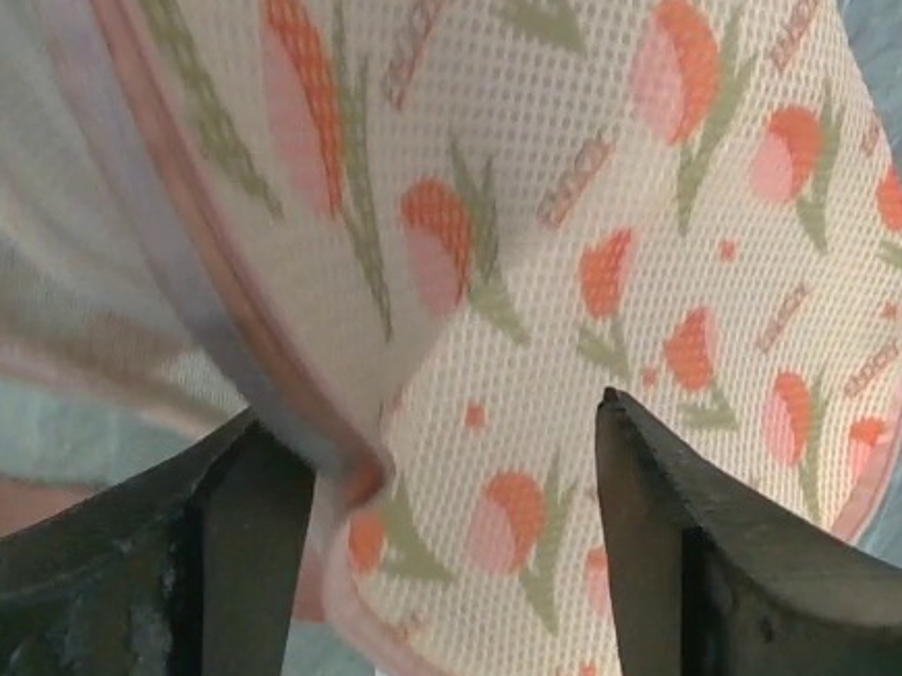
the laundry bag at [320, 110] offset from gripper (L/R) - Left: 2.0 cm.
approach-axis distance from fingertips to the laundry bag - 2.7 cm.
